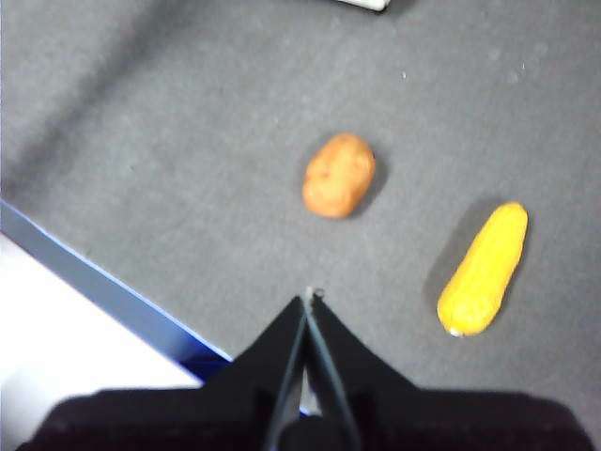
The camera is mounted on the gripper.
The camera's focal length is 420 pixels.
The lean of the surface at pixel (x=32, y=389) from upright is 87 degrees.
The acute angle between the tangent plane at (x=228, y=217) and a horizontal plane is 0 degrees.
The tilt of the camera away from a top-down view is 25 degrees.
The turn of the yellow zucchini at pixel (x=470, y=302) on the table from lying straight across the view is 54 degrees.
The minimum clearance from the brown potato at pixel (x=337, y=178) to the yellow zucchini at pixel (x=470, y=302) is 10.8 cm.
